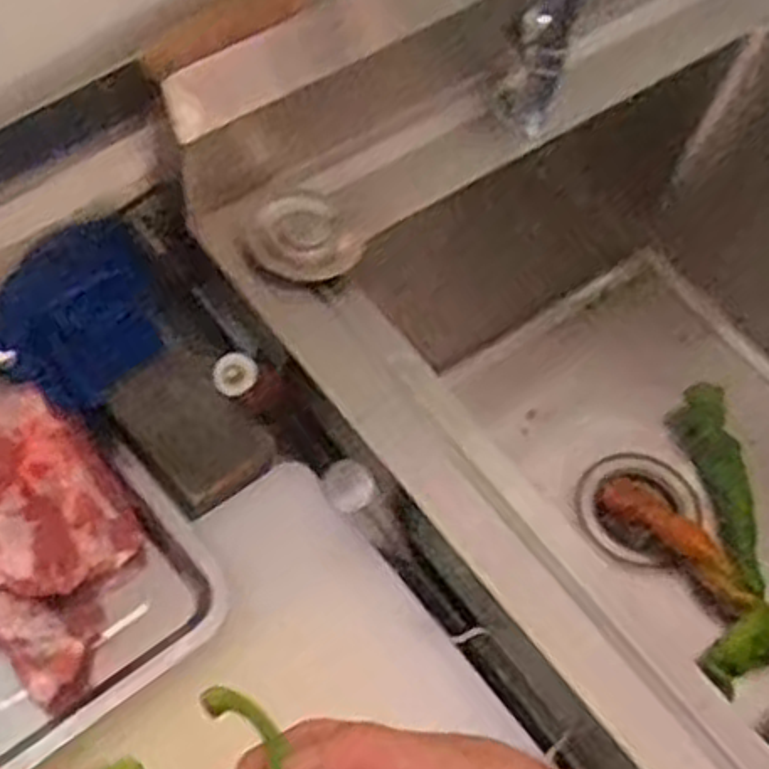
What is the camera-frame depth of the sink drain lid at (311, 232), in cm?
76.0
